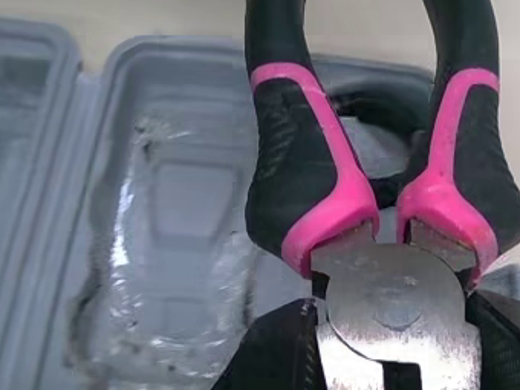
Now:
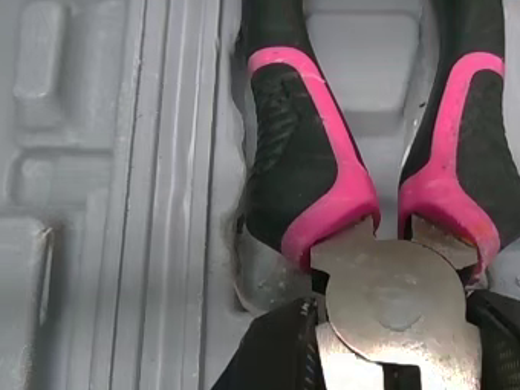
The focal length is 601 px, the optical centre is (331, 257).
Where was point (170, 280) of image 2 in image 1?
[23, 341]
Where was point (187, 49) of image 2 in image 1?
[64, 183]
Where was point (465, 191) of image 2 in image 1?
moved
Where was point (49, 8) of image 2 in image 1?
out of view
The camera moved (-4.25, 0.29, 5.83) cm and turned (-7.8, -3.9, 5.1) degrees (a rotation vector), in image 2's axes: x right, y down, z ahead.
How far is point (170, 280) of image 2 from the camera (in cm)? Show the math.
In image 1: (23, 341)
Lens distortion: small
Corrected for the turn = (23, 341) rotated by (7.8, 3.9, -5.1) degrees = (81, 281)
Shift in x = 81 - 170 = -89 px
Pixels from centre = 81 - 331 = -250 px
Depth = (focal length * move right - pixels from centre * move ahead) / shift = (601 * (-4.25) - (-250) * 5.83) / (-89) = (-2554.25 - (-1457.5)) / (-89) = -1096.75 / (-89) = 12.3 cm
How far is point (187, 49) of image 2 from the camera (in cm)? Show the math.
In image 1: (64, 183)
Lens distortion: small
Corrected for the turn = (64, 183) rotated by (7.8, 3.9, -5.1) degrees = (97, 124)
Shift in x = 97 - 187 = -90 px
Pixels from centre = 97 - 331 = -234 px
Depth = (focal length * move right - pixels from centre * move ahead) / shift = (601 * (-4.25) - (-234) * 5.83) / (-90) = (-2554.25 - (-1364.22)) / (-90) = -1190.03 / (-90) = 13.2 cm
